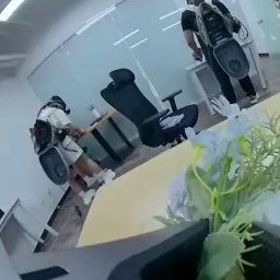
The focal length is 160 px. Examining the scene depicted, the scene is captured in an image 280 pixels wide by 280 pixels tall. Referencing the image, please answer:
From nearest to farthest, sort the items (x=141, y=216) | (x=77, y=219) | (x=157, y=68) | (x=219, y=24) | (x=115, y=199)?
(x=141, y=216), (x=115, y=199), (x=219, y=24), (x=77, y=219), (x=157, y=68)

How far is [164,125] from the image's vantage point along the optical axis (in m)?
1.572

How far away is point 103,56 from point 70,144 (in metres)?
1.945

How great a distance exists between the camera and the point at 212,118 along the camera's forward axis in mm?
2345

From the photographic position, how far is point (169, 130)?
59.36 inches

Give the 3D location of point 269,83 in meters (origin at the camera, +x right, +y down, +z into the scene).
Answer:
(2.060, -1.002, 2.095)

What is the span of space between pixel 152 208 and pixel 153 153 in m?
2.395

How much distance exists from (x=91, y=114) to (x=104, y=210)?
3717mm

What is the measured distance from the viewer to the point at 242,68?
4.952 ft

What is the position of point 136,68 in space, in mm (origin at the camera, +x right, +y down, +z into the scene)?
(-144, -1413, 3355)

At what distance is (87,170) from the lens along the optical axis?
2.761 metres

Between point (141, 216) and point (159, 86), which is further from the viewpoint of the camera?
point (159, 86)

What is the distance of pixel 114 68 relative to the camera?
3447 mm

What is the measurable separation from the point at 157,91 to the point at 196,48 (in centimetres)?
166.6

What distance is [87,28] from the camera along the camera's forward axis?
10.700 feet

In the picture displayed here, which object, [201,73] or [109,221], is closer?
[109,221]

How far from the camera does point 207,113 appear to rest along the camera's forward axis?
262.0cm

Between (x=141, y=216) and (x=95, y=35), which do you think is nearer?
(x=141, y=216)

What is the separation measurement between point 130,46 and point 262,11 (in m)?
2.917

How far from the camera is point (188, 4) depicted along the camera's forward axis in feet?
5.329

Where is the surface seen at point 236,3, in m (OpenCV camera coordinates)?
(1.610, -2.827, 2.394)

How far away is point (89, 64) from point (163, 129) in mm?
2785

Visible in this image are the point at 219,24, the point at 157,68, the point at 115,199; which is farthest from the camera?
the point at 157,68
